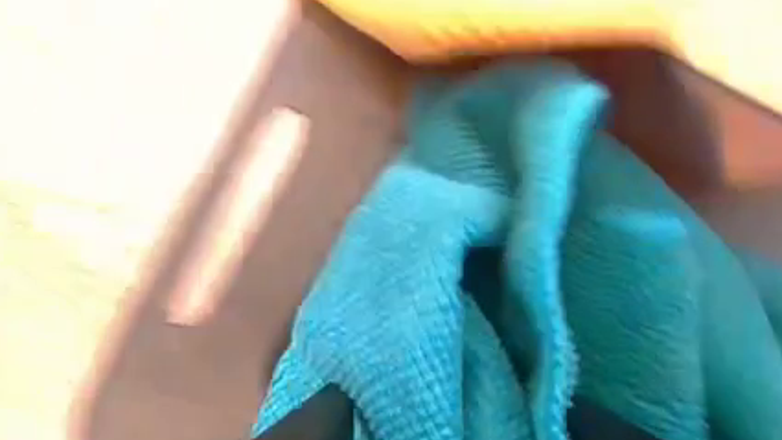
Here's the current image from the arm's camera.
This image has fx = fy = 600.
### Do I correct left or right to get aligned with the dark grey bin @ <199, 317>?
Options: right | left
left

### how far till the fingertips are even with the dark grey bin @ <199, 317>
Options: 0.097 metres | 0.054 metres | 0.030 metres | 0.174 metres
0.097 metres

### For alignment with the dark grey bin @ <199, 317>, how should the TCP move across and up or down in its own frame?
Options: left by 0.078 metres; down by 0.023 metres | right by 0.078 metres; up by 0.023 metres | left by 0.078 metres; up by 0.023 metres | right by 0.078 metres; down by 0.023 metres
left by 0.078 metres; down by 0.023 metres

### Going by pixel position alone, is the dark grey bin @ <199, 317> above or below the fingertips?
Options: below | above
above

